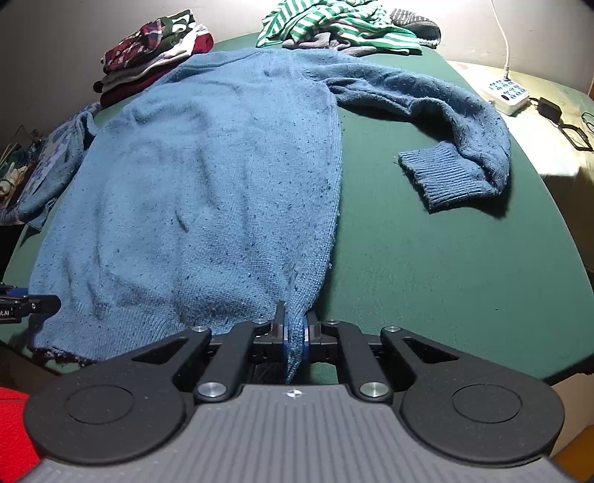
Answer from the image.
Input: What is the direct line distance between the white power strip at 506,91 and the spot at 472,422? Tell me briefly.
Output: Looks like 73.3 centimeters.
Input: How far is it from the spot at 341,232 over to the spot at 503,77? Answer in a sentence.
Output: The distance is about 70.5 centimeters.
Input: Is the distance from the camera to the white power strip at 506,91 greater than the distance to the spot at 472,422? Answer yes or no.
Output: yes
Input: I'm trying to figure out if the spot at 319,196 or the spot at 503,77 is closer to the camera. Which? Answer in a sentence.
Output: That would be the spot at 319,196.
